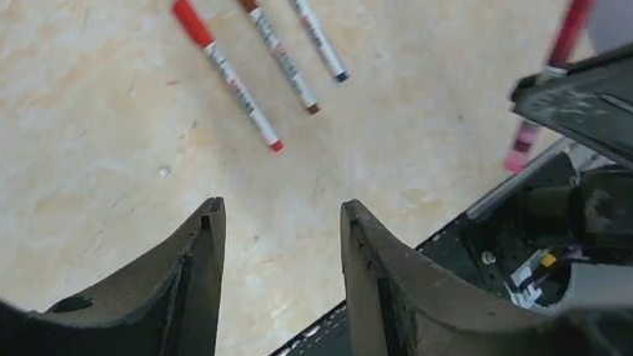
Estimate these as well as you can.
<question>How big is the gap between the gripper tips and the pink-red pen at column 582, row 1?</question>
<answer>approx. 167 mm</answer>
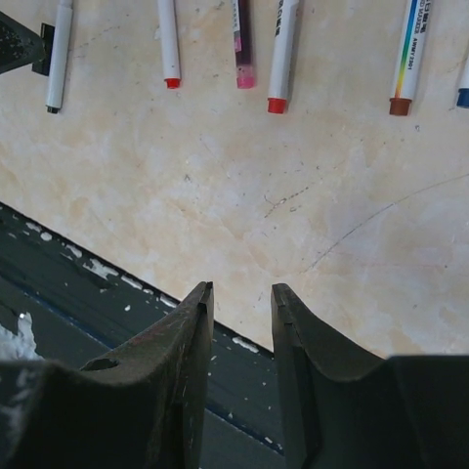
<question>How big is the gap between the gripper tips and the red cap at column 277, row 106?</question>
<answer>approx. 109 mm</answer>
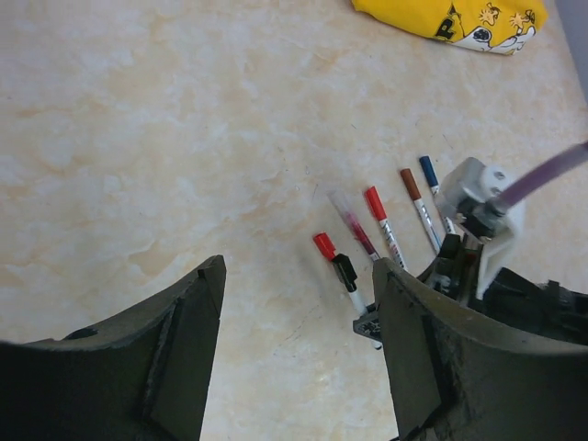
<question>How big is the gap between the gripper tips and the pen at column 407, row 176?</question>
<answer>approx. 340 mm</answer>
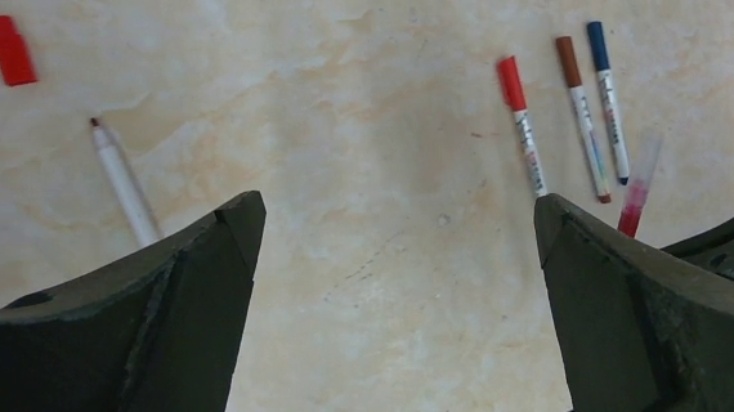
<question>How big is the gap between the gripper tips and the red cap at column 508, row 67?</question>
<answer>approx. 252 mm</answer>
